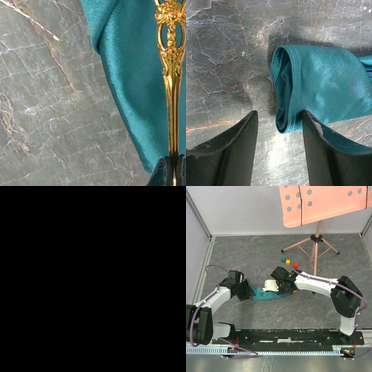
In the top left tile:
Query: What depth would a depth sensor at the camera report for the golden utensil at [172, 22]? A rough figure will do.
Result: 12 cm
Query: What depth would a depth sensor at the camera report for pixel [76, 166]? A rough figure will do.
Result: 20 cm
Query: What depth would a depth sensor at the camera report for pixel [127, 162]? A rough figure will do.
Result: 20 cm
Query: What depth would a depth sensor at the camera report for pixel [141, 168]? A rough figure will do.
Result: 20 cm
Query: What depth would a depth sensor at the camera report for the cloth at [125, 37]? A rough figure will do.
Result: 14 cm
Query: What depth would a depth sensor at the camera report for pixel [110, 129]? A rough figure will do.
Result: 19 cm
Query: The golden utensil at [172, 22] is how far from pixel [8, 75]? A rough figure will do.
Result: 8 cm
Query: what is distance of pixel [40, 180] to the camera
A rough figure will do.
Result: 20 cm
